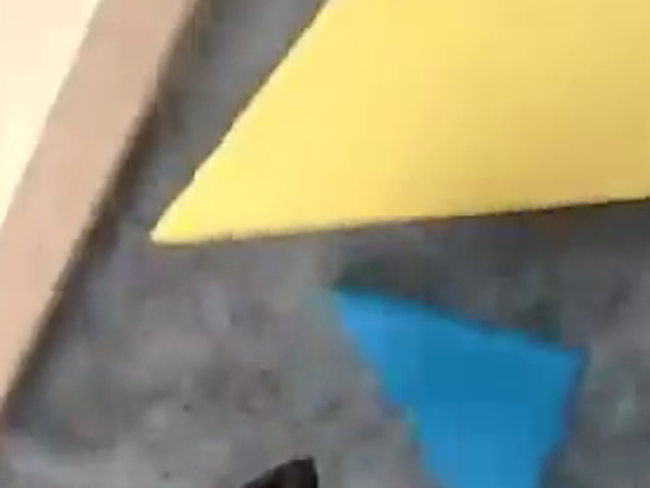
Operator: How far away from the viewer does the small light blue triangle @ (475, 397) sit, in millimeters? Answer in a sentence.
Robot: The small light blue triangle @ (475, 397) sits 139 millimeters from the camera.
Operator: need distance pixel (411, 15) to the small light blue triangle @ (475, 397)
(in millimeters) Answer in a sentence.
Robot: The segment joining pixel (411, 15) and the small light blue triangle @ (475, 397) has a length of 50 millimeters.
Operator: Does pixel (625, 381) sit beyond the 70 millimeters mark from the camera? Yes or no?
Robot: Yes
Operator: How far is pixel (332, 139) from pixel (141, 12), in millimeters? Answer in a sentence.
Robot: The segment joining pixel (332, 139) and pixel (141, 12) has a length of 27 millimeters.
